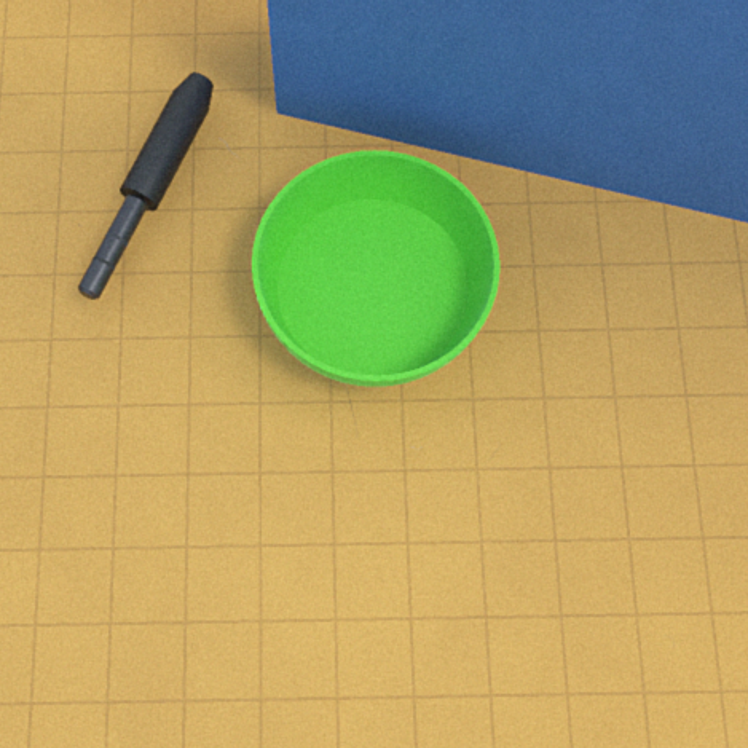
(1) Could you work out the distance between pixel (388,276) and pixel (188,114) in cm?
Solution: 7.0
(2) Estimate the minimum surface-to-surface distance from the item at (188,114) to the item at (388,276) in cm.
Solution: 3.2
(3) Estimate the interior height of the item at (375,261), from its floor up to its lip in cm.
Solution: 1.7
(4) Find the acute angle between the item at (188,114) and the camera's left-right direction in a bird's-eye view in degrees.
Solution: 67
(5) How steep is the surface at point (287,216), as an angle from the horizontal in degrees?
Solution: 75
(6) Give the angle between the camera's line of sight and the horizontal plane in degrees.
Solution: 73
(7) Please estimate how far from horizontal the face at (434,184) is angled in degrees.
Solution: 82
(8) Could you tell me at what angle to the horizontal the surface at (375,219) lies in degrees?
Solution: 0
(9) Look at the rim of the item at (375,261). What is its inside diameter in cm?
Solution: 5.9
